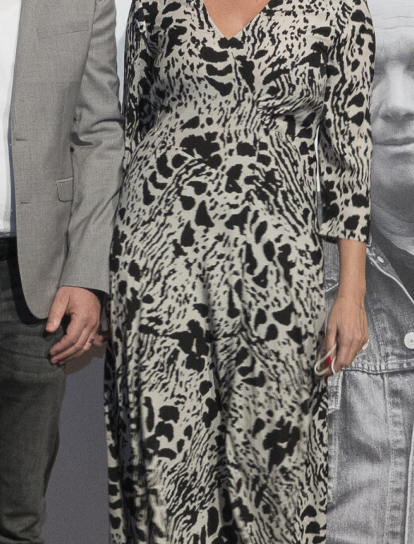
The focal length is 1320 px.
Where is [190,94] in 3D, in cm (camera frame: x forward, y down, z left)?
(254, -34, 3)

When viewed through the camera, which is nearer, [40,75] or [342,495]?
[40,75]

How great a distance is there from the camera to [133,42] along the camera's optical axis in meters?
2.64

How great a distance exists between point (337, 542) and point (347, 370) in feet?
1.33

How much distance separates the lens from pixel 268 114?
8.37ft

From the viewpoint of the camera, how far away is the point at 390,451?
3.13m

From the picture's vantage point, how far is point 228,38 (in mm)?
2535

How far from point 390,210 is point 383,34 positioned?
1.34 ft

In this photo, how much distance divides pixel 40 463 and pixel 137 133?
69 cm

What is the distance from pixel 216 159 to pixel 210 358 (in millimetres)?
380

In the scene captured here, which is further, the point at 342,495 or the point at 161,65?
the point at 342,495

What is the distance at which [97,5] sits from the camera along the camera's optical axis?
2.65 meters

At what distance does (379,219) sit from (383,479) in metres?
0.61

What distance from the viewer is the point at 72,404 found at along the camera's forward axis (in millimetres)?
3069

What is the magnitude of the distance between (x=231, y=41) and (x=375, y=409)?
40.6 inches

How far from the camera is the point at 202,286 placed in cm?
249

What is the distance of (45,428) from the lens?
2.60 meters

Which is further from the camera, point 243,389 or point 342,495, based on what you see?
point 342,495

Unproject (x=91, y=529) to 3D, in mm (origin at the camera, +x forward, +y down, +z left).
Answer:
(3084, 605, 271)

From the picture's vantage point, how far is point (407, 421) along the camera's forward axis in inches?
123

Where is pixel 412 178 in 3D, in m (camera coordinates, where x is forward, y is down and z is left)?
(3.13, -0.22, -0.48)
